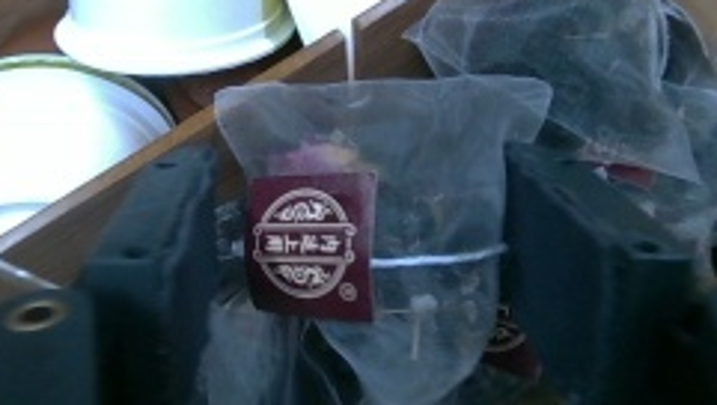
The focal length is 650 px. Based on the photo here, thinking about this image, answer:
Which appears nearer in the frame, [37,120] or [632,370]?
[632,370]

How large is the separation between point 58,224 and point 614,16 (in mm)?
99

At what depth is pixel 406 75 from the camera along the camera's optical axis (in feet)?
0.392

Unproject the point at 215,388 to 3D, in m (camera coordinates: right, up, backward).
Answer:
(-0.021, -0.027, -0.095)

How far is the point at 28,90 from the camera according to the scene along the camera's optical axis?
122mm

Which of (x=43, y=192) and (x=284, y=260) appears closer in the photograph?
(x=284, y=260)

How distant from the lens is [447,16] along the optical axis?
110 mm

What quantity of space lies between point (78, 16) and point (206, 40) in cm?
2.8

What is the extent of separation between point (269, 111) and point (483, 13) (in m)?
0.046

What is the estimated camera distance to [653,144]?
0.117 m

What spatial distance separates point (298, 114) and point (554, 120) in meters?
0.050

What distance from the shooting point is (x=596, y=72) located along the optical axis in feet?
0.375

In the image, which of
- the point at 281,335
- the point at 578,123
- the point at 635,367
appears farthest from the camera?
the point at 578,123

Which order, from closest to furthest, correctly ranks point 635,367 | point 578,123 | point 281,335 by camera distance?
point 635,367 < point 281,335 < point 578,123

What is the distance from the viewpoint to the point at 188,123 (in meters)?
0.090

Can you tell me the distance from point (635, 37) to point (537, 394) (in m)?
0.062

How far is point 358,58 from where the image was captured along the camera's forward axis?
111 millimetres

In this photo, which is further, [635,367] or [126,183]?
[126,183]

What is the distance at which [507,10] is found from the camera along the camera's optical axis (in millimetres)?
111

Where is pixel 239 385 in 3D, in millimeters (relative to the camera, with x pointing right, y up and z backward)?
(-18, -27, -99)

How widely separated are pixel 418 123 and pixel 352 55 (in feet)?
0.093

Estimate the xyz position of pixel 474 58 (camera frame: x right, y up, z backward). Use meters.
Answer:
(0.020, 0.025, -0.111)

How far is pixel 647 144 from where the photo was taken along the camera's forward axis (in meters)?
0.117
